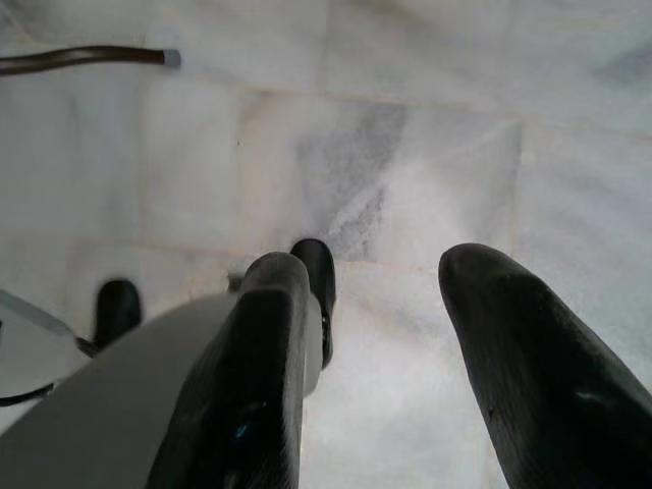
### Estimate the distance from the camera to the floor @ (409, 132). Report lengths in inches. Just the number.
25

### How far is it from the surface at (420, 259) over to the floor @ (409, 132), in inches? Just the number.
8

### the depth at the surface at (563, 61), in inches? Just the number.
25

